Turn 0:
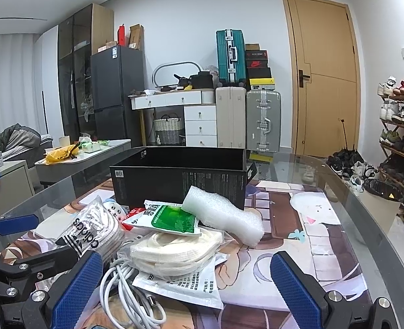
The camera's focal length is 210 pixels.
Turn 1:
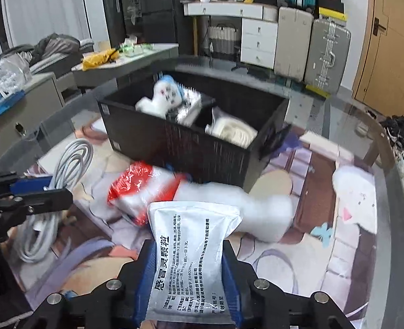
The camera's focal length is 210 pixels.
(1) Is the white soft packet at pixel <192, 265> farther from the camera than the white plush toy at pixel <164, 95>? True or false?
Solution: False.
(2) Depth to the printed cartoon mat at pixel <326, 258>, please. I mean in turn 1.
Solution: 15 centimeters.
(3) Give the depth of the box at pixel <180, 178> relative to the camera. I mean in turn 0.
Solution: 24 centimeters.
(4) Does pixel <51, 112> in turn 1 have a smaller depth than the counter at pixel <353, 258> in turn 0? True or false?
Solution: False.
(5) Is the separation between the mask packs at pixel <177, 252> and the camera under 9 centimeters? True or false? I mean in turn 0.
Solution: False.
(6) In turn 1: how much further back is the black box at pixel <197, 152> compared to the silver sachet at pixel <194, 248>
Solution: 5 centimeters.
